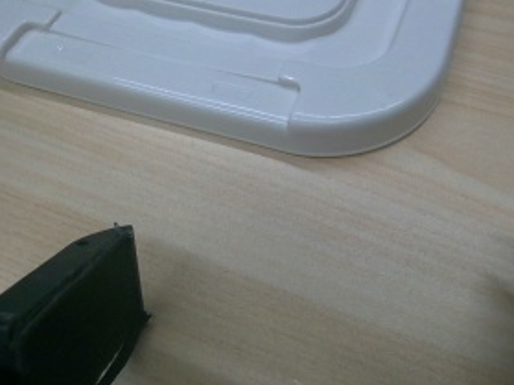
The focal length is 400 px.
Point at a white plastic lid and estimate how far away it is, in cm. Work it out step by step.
Location: (303, 72)
Opposite edges: (0, 74), (444, 74)
Span in the image = 444 - 0 = 444 px
Real span ≈ 13.9 cm
Depth = focal length * real span / span in the image = 400 * 13.9 / 444 = 12.5 cm
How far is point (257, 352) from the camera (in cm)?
9.3
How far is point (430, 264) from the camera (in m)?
0.102
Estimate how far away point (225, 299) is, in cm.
9.8
